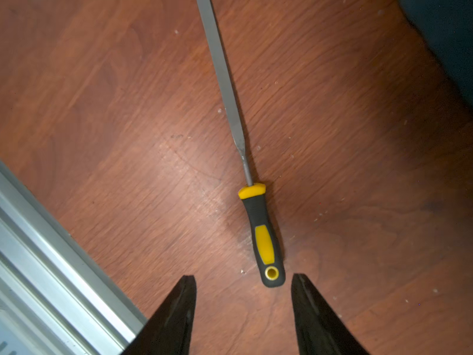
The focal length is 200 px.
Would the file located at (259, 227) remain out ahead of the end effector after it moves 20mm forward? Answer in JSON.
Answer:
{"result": true}
